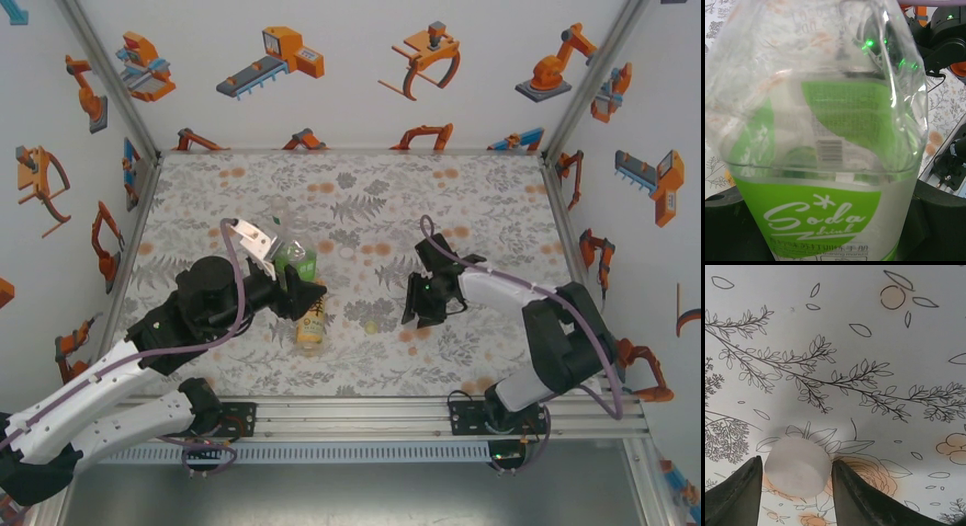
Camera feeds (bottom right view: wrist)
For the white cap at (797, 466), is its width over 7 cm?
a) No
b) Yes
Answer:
a
